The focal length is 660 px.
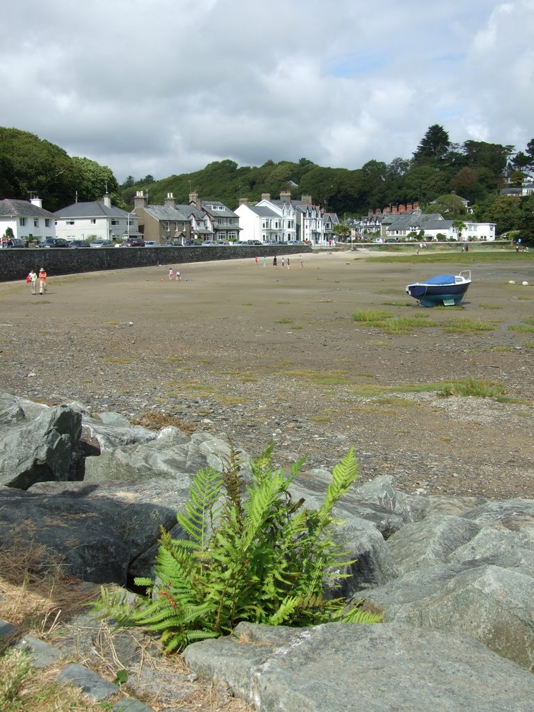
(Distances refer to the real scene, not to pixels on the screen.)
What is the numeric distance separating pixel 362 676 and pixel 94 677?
119 centimetres

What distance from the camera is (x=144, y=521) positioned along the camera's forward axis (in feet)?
15.9

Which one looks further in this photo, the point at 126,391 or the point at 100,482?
the point at 126,391

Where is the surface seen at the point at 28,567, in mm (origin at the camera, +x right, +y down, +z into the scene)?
(-1457, 1291, 4020)

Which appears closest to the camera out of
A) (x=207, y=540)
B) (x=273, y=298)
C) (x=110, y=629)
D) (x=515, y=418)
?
(x=110, y=629)

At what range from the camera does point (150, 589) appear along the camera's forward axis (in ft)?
12.0

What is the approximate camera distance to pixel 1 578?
3.90m

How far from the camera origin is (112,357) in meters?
19.6

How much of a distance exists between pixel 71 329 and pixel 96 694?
952 inches

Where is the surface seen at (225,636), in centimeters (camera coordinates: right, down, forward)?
(-21, 142, 331)

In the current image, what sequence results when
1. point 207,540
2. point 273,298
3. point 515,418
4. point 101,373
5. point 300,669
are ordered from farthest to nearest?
1. point 273,298
2. point 101,373
3. point 515,418
4. point 207,540
5. point 300,669

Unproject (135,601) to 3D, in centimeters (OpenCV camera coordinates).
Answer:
(-74, 139, 373)

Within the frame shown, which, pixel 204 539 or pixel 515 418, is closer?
pixel 204 539

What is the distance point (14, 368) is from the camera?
17391 mm

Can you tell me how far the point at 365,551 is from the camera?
15.4ft

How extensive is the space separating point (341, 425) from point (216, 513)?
759cm

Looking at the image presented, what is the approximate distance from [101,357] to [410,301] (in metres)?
21.8

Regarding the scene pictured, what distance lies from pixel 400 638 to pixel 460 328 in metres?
23.5

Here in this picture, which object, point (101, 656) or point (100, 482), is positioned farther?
point (100, 482)

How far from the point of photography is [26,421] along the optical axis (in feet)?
27.9

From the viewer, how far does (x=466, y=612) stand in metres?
3.47

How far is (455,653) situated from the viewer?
2.99m

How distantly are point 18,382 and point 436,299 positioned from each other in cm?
2390
